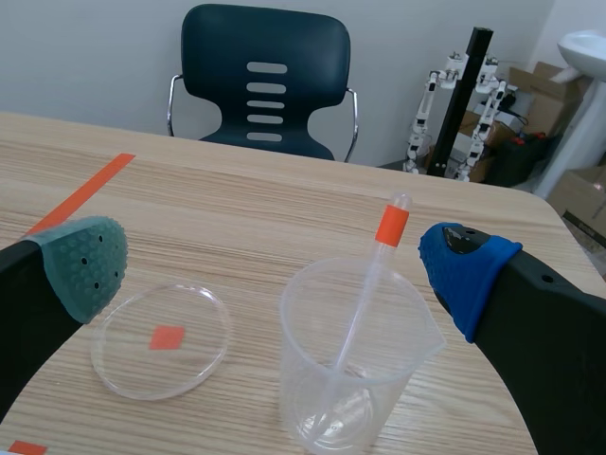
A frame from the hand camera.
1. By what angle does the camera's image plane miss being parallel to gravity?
39 degrees
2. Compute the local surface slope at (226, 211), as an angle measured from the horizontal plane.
0 degrees
